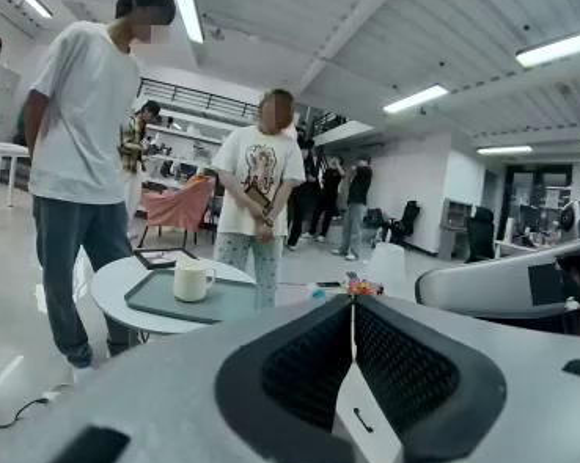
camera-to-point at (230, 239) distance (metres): 1.34
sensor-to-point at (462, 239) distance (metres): 4.28
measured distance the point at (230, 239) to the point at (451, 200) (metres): 4.79
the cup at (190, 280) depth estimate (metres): 0.63
